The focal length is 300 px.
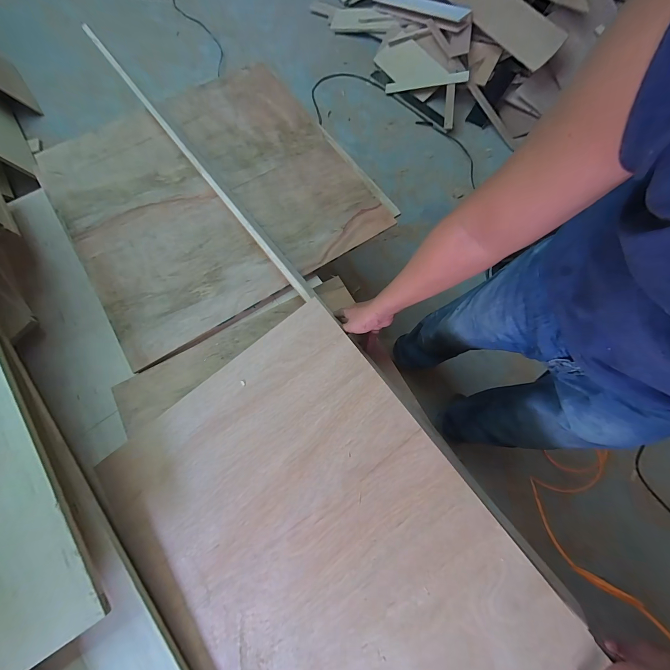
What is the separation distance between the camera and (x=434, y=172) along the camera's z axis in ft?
5.041

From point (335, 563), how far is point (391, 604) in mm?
106

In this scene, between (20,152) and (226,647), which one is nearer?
(226,647)

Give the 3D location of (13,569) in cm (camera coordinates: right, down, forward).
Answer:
(-51.5, 37.5, 48.8)

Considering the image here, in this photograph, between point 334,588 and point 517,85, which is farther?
point 517,85

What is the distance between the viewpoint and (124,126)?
886mm

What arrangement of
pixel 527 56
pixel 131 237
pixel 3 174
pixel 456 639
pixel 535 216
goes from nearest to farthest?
pixel 535 216 → pixel 456 639 → pixel 131 237 → pixel 3 174 → pixel 527 56

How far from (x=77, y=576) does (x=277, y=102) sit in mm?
1214

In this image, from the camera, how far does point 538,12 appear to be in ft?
5.187

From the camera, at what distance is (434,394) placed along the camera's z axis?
1.166m

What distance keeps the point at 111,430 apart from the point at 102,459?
57 mm

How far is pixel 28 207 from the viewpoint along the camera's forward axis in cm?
83.5

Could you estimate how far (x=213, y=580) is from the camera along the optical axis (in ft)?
1.837

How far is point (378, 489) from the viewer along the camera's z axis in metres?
0.548

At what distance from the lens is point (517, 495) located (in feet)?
3.372

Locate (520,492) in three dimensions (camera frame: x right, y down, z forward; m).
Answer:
(0.628, 0.533, 1.032)

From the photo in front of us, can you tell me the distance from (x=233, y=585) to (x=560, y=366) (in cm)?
70.2

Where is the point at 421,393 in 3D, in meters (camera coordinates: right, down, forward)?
(0.332, 0.223, 1.168)

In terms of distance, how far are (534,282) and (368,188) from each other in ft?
1.723

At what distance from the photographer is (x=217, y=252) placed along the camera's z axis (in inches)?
30.64

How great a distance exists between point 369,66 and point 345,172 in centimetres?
141.4

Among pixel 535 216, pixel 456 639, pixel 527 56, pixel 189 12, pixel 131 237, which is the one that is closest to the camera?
pixel 535 216

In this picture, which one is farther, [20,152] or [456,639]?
[20,152]
